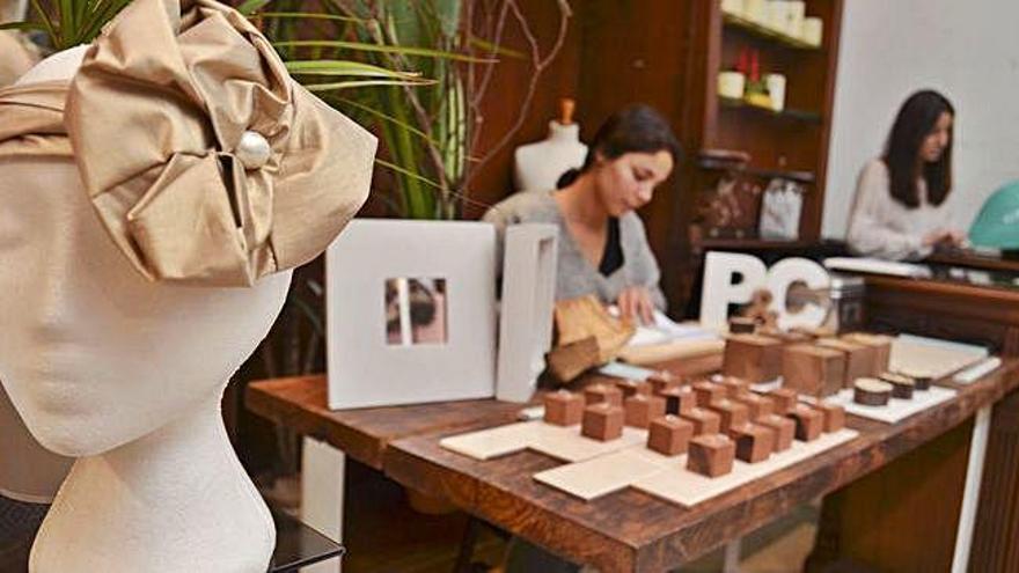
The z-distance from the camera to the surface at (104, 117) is 171.5 cm.
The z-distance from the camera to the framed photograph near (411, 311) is 273.7 cm.
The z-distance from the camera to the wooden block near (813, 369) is 287.0 cm.
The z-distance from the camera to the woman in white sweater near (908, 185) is 476.4 cm.
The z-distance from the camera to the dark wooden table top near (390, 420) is 260.5 cm.
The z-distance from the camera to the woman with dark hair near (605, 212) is 347.0 cm.
